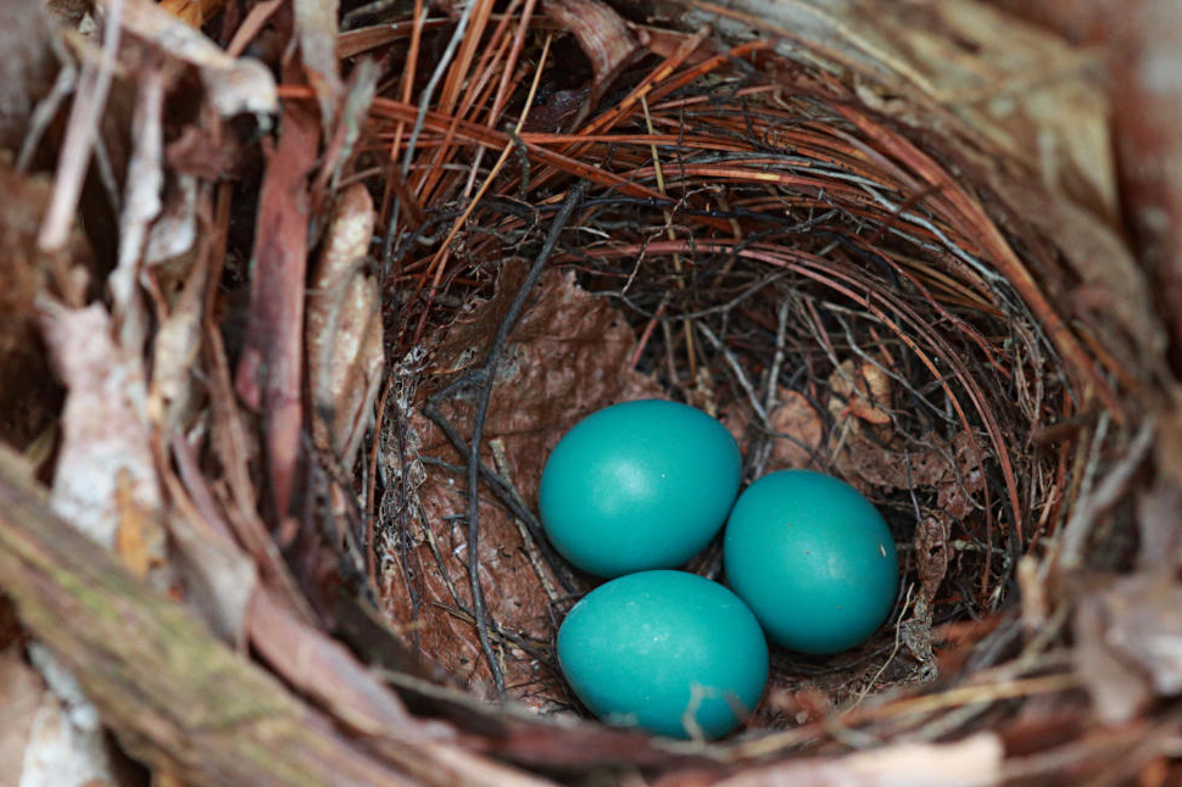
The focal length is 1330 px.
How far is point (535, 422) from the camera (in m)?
0.210
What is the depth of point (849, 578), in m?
0.184
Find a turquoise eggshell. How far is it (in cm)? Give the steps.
Position in the image: (665, 654)
Edges: (559, 632), (767, 674)
Size in the image = sqrt((767 - 559)^2 + (674 - 632)^2) = 212 px
True size: about 2.8 cm
Depth = focal length * true size / size in the image = 1330 * 2.8 / 212 = 17.6 cm
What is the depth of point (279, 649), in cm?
13.0
